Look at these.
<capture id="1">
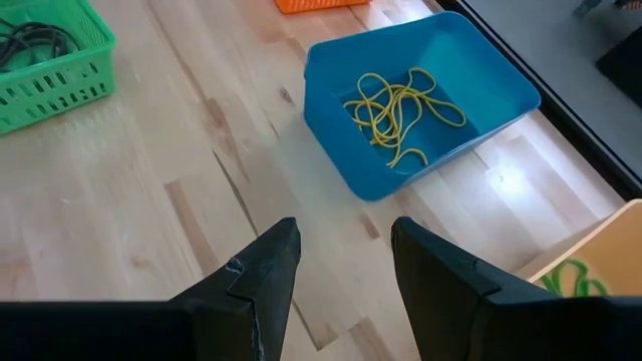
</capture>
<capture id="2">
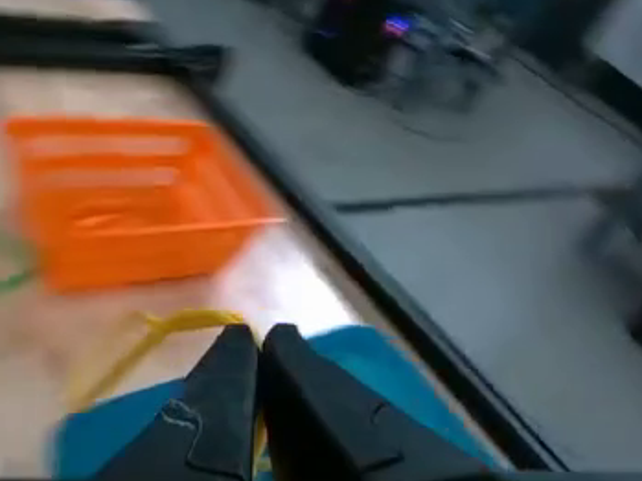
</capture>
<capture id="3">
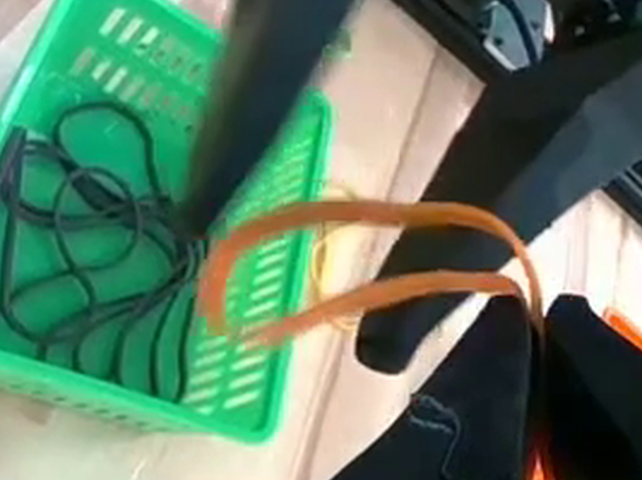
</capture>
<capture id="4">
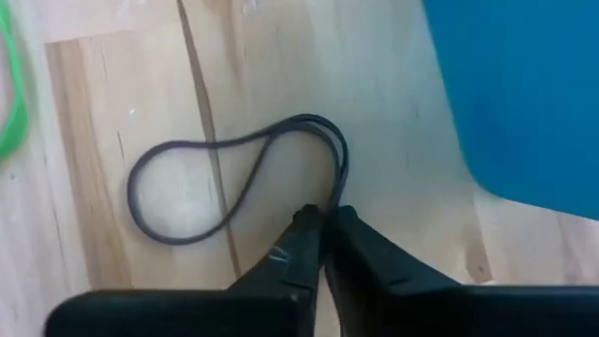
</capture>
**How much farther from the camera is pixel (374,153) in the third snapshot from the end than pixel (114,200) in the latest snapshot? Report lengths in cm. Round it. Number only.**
270

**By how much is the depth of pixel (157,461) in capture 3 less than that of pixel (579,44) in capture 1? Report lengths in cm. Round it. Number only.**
184

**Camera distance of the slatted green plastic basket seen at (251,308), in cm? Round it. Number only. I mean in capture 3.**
31

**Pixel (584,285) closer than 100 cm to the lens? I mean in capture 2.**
no

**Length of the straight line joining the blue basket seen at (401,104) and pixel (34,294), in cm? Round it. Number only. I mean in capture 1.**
32

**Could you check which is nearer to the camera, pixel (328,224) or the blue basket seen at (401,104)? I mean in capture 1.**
pixel (328,224)

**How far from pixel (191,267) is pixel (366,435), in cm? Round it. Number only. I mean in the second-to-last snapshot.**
11

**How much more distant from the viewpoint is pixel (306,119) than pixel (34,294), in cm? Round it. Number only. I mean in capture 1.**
10

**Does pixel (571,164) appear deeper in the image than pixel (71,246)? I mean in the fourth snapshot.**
no

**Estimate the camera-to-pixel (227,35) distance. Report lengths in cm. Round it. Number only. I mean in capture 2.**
319

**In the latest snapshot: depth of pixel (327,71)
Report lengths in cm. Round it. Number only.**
11

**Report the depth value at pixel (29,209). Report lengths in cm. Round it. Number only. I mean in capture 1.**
22

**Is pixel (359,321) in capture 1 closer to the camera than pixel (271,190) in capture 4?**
no

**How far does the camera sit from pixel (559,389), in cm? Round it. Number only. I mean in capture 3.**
9

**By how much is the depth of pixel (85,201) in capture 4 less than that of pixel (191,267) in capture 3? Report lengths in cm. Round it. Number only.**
24

